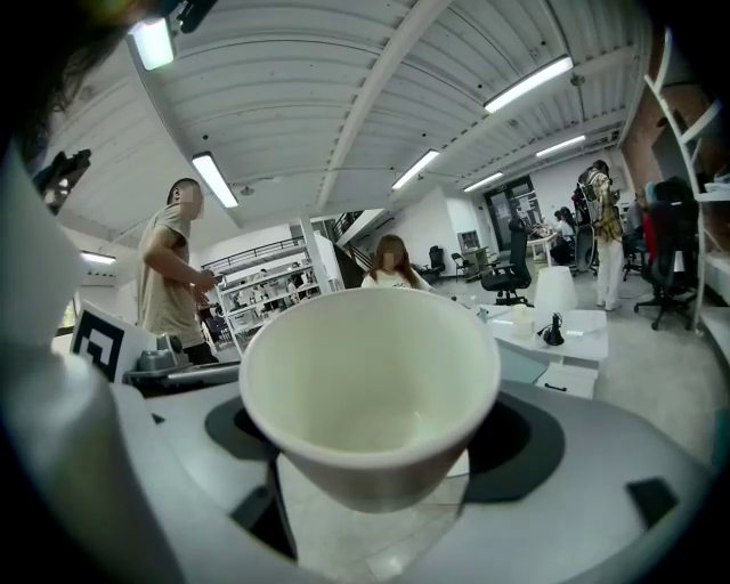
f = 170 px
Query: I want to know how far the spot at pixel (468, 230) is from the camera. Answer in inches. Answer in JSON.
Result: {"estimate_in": 180.9}
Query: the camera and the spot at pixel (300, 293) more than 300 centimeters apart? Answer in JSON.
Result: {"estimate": true}
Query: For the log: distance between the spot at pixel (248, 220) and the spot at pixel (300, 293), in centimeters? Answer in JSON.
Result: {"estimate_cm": 209.9}
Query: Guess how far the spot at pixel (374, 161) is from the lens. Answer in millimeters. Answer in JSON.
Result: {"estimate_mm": 2787}
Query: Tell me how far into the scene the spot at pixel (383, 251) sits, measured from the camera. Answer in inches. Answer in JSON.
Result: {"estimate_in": 48.4}
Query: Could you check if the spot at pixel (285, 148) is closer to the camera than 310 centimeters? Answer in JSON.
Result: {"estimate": true}
